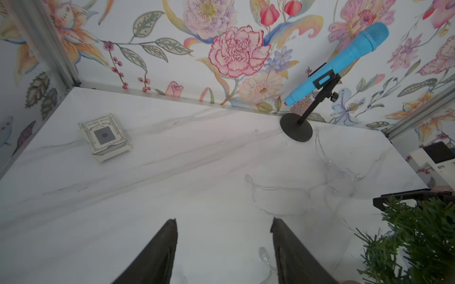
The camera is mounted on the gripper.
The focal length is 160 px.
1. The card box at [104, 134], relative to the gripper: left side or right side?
Left.
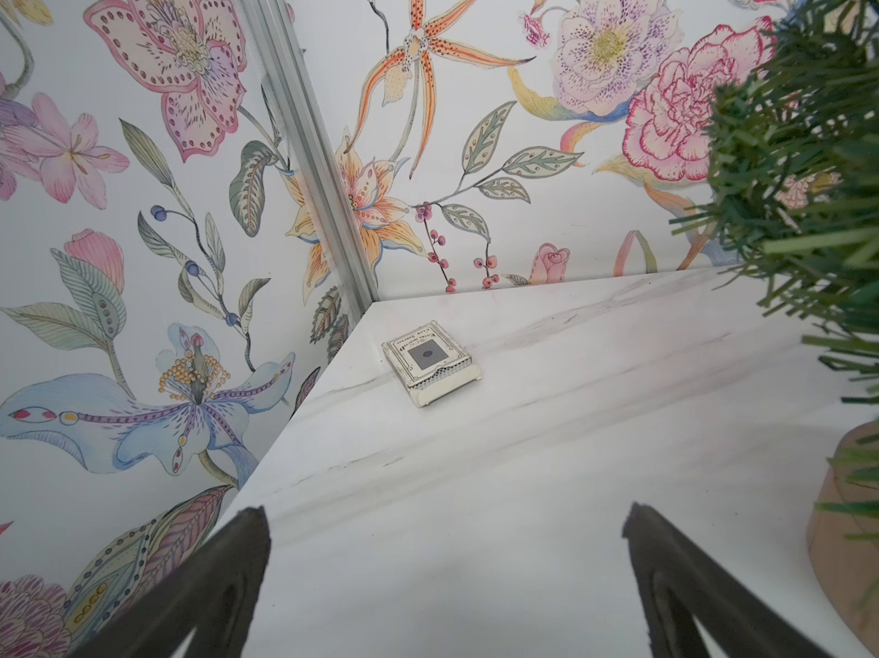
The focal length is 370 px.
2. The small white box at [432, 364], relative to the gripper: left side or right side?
Left.
